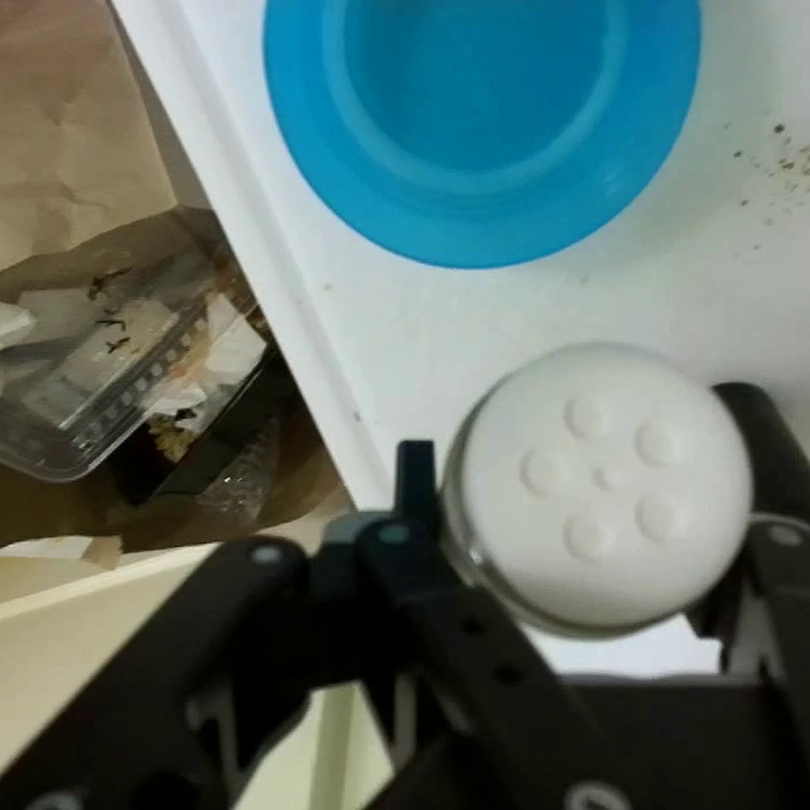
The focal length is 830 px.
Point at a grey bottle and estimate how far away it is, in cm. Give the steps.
Position in the image: (605, 486)
Endpoints: (481, 400), (719, 579)
Size in pixels = √((719 − 481)² + (579 − 400)²) = 298 px
Real size ≈ 4.0 cm
Depth = focal length × real size ÷ size in pixels = 830 × 4.0 ÷ 298 = 11.1 cm
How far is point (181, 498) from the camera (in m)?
0.576
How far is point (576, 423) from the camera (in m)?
0.113
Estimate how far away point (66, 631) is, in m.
0.992
